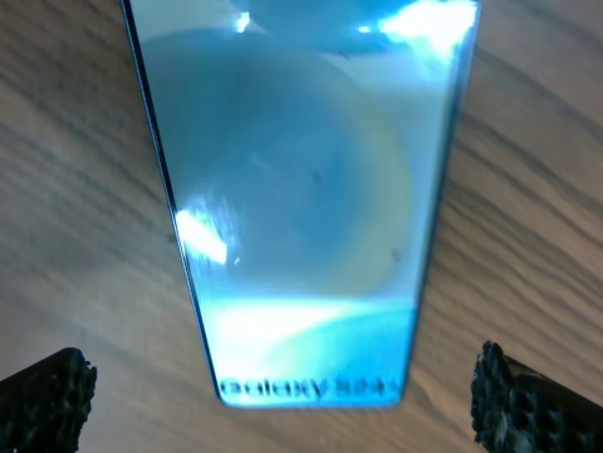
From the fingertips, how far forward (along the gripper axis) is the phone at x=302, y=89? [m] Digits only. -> 0.03
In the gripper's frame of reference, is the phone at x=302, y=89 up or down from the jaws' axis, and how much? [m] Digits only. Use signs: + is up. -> 0.06
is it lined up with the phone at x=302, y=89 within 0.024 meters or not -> no
